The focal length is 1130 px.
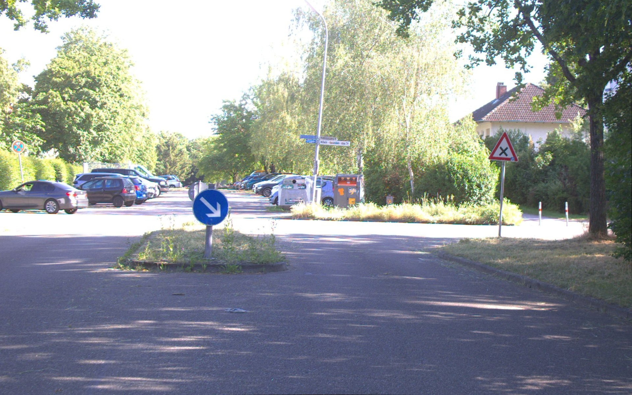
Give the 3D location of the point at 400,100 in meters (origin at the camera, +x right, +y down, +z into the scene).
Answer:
(3.91, -4.16, 51.05)

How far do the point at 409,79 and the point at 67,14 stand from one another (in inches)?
1124

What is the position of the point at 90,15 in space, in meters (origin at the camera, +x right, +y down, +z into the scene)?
(-5.02, -3.97, 25.39)

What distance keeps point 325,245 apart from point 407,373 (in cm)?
1737

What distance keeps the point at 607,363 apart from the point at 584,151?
4683cm

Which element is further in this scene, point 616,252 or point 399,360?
point 616,252

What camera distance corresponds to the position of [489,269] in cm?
2066

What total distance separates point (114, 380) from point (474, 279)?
35.3ft

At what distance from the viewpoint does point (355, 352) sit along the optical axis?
32.9ft

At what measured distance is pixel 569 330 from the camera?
12239 millimetres

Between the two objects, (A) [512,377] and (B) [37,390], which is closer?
(B) [37,390]

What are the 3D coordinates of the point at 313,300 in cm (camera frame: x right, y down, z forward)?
(-1, 134, 1429)

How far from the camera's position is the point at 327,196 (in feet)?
160

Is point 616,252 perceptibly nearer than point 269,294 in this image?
No

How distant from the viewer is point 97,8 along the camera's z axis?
25265 millimetres

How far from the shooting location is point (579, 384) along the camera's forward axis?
8.90 metres

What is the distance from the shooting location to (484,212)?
150ft

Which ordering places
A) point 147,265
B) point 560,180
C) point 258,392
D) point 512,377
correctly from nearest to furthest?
point 258,392
point 512,377
point 147,265
point 560,180

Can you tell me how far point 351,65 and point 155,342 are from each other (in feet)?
148

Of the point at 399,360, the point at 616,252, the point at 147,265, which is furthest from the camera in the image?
the point at 616,252

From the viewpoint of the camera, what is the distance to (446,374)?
9.10m

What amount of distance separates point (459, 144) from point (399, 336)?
143 ft

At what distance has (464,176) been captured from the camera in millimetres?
50403
